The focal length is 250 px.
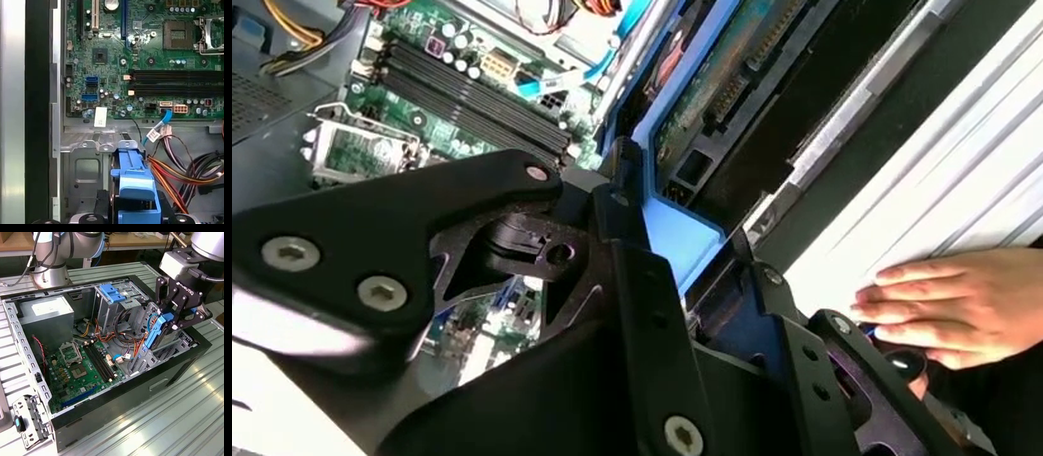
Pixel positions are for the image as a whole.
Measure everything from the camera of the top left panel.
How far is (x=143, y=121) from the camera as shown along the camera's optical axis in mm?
358

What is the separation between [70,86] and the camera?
351 mm

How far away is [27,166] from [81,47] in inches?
7.95

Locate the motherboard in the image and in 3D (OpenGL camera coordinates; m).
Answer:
(153, 43), at (0.058, 0.096, -0.353)

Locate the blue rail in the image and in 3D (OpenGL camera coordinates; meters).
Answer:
[135, 203], at (0.012, -0.046, -0.128)

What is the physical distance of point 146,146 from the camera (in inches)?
14.31

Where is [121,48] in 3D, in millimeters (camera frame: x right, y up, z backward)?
(14, 89, -352)

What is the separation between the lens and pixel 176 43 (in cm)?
35.1

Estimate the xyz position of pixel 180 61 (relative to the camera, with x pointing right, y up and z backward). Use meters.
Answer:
(0.097, 0.071, -0.353)

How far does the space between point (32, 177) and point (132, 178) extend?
0.10m

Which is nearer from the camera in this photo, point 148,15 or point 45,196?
point 45,196

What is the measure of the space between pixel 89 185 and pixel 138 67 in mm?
185

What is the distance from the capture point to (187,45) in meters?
0.35

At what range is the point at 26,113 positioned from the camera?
0.652 feet

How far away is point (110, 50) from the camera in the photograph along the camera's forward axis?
352mm

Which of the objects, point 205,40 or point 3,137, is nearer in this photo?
point 205,40

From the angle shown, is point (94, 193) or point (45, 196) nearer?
point (45, 196)

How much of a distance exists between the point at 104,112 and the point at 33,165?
119 mm

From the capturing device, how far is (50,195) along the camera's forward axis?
20.4 centimetres
